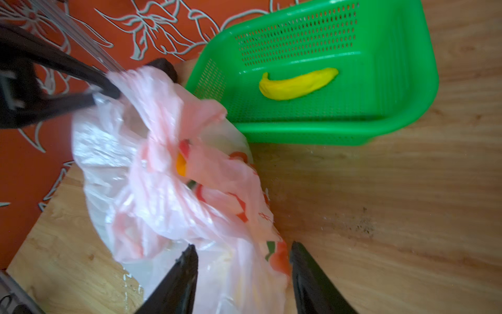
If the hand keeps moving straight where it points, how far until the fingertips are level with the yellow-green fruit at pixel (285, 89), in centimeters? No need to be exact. 31 cm
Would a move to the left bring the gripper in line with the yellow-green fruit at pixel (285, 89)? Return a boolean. False
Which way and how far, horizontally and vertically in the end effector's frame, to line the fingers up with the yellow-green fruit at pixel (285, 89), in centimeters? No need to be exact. 7 cm right, then 4 cm up
